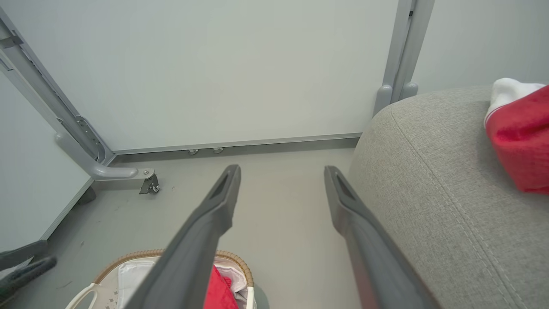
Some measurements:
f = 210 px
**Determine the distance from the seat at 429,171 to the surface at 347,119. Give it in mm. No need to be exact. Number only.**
441

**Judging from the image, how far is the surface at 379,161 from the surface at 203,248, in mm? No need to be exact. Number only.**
295

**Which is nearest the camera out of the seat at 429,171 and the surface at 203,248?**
surface at 203,248

